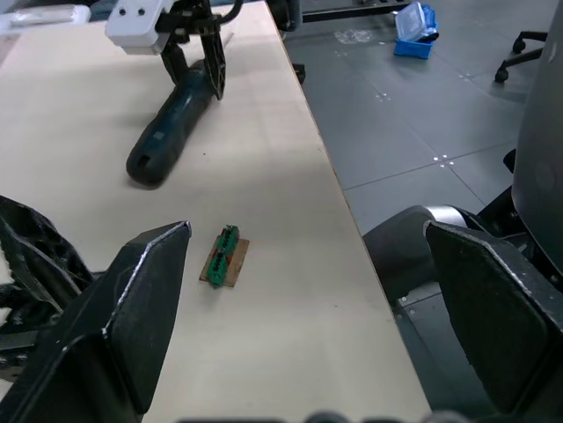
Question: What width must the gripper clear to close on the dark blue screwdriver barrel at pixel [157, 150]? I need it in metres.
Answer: 0.033 metres

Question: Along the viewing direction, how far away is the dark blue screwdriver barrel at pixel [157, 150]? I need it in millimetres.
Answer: 301 millimetres

